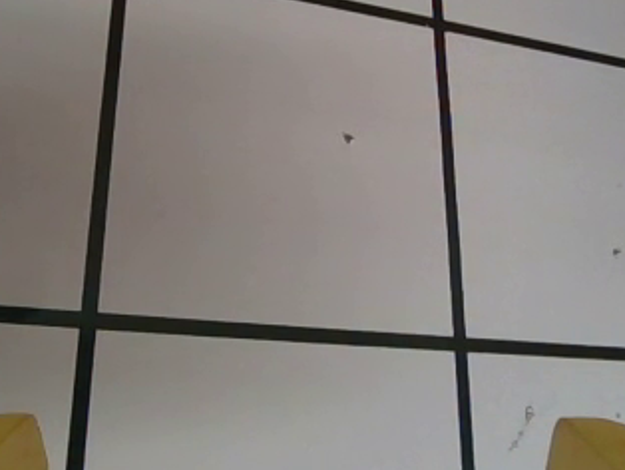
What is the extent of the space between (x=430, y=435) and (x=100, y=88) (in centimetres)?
12.4

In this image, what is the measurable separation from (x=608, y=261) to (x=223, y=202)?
123 millimetres

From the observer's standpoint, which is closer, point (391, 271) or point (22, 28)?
point (22, 28)

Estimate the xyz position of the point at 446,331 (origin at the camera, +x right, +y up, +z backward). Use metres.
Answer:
(0.037, -0.026, -0.220)

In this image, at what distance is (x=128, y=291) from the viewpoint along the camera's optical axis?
0.190 meters

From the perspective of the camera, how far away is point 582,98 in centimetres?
26.1

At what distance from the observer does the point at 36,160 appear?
0.622ft

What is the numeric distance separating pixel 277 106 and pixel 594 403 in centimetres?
12.3

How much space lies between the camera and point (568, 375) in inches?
9.07

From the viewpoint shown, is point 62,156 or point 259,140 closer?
point 62,156

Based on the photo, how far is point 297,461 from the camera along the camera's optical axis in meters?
0.195

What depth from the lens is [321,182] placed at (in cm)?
21.7

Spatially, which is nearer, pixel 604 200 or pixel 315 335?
pixel 315 335

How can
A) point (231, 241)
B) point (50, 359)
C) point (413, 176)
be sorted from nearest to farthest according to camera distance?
point (50, 359), point (231, 241), point (413, 176)

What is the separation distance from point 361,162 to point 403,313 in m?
0.044

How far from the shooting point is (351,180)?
0.221 meters

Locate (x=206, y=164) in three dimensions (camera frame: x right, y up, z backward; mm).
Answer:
(-28, 19, -206)

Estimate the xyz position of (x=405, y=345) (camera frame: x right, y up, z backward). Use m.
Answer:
(0.024, -0.029, -0.214)

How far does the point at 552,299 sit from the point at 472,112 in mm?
61

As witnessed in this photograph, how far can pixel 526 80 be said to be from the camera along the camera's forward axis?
10.00 inches

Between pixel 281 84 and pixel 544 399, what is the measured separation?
0.114m

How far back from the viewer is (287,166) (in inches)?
8.44

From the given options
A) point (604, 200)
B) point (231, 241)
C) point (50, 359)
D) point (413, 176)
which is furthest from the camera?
point (604, 200)
